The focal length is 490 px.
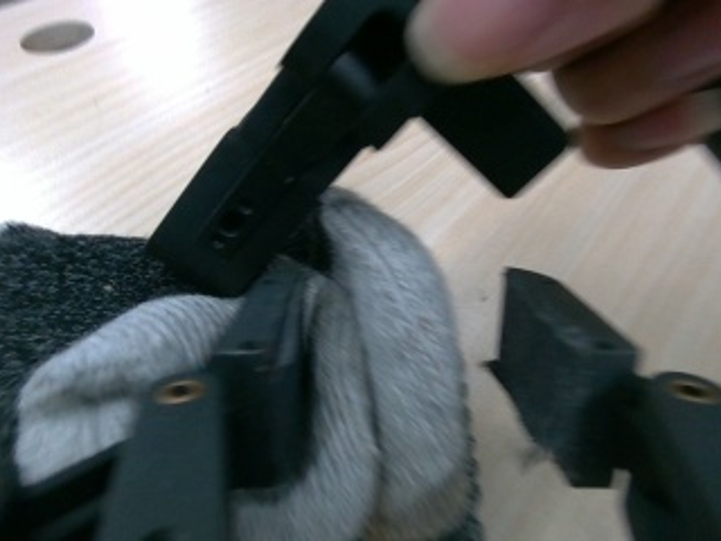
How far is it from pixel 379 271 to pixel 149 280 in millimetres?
63

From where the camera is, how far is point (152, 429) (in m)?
0.06

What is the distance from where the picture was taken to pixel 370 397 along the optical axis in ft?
0.33

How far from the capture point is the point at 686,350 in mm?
180

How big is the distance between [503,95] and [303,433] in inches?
2.68

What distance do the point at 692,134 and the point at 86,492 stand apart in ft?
0.39

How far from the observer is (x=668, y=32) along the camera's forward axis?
7.6 cm

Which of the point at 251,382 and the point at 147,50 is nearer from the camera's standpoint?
the point at 251,382

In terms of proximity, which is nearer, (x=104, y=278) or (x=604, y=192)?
(x=104, y=278)

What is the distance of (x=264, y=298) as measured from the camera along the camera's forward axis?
0.09m

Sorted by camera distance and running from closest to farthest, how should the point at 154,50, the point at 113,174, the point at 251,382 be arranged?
the point at 251,382 < the point at 113,174 < the point at 154,50

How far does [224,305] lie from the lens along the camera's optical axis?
0.11m

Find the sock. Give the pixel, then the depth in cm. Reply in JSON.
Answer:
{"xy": [57, 327], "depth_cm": 12.4}

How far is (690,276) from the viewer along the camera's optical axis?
0.20 m

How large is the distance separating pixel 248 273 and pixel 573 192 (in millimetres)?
191

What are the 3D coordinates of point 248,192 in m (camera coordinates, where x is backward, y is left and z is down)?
(-0.097, 0.022, -0.015)

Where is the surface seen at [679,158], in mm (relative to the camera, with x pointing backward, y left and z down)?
(-256, -169, -59)

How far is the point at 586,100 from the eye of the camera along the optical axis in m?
0.09
